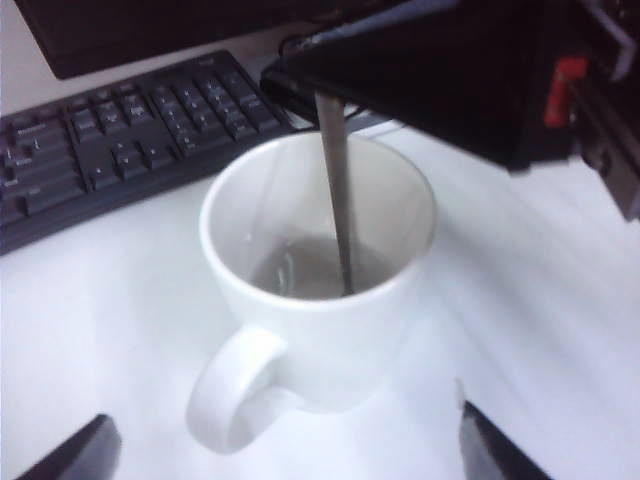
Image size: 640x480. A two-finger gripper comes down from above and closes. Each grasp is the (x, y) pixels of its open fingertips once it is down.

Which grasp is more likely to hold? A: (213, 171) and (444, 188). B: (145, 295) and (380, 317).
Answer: A

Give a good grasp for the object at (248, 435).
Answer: [[200, 280], [436, 296]]

